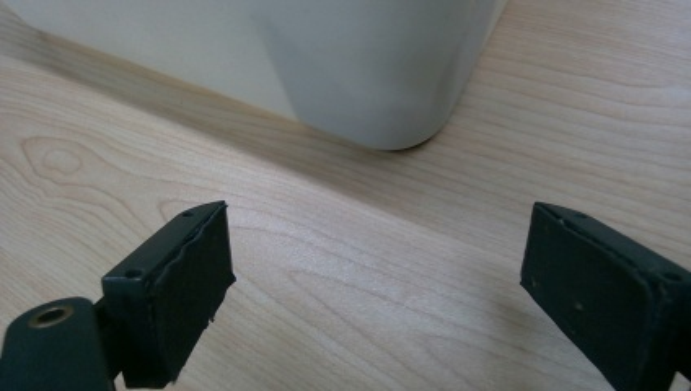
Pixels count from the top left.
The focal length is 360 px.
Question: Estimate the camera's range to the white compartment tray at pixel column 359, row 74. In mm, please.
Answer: approximately 107 mm

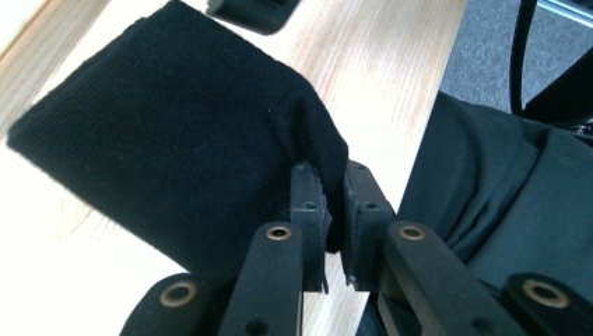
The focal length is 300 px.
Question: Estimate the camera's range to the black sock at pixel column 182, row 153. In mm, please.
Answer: approximately 81 mm

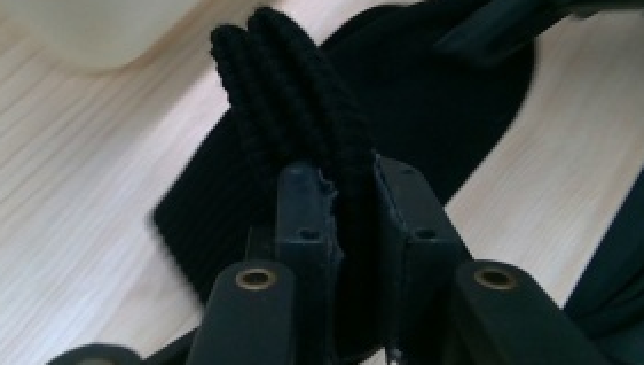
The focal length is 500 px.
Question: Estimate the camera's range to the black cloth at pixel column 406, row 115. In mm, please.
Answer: approximately 198 mm

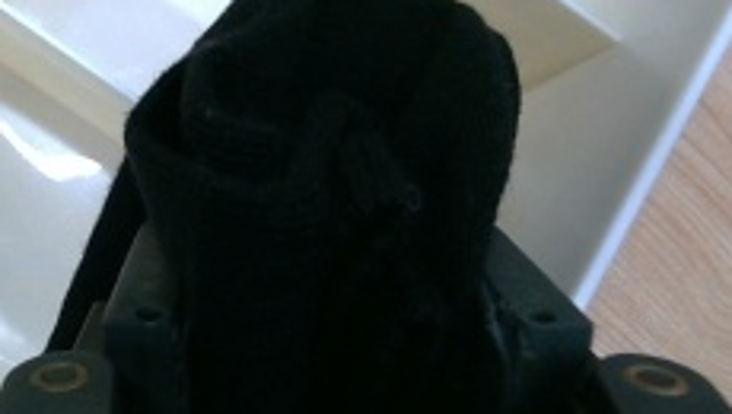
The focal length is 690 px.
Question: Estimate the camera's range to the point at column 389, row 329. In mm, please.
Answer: approximately 73 mm

